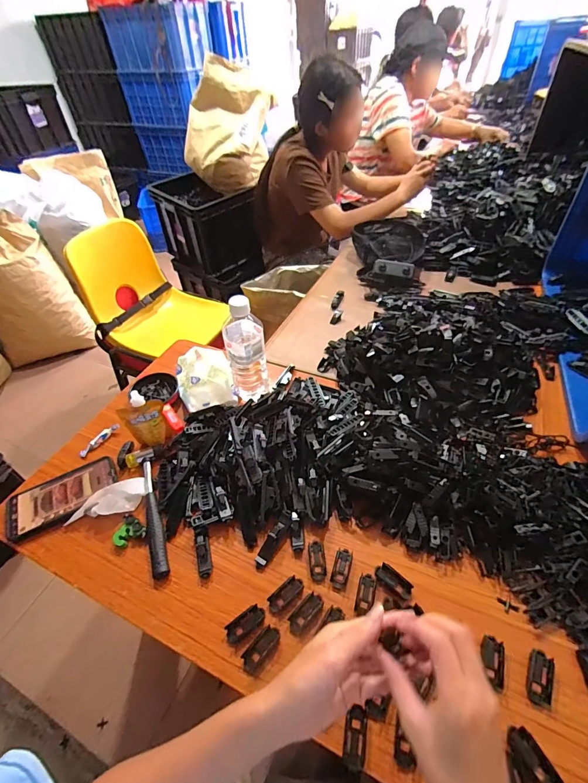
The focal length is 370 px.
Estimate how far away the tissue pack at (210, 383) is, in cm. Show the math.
Endpoints: (194, 345), (206, 408)
Real span ~ 12.6 cm
Span in pixels = sqrt((206 - 194)**2 + (408 - 345)**2) = 64 px
Distance = focal length * real span / span in pixels = 370 * 12.6 / 64 = 72.8 cm
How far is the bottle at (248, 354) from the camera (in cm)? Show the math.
Endpoints: (236, 295), (255, 400)
Real span ~ 18.9 cm
Span in pixels = sqrt((255 - 236)**2 + (400 - 295)**2) = 107 px
Distance = focal length * real span / span in pixels = 370 * 18.9 / 107 = 65.4 cm
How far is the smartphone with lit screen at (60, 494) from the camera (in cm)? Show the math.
Endpoints: (5, 524), (117, 475)
Real span ~ 19.2 cm
Span in pixels = sqrt((117 - 5)**2 + (524 - 475)**2) = 122 px
Distance = focal length * real span / span in pixels = 370 * 19.2 / 122 = 58.2 cm
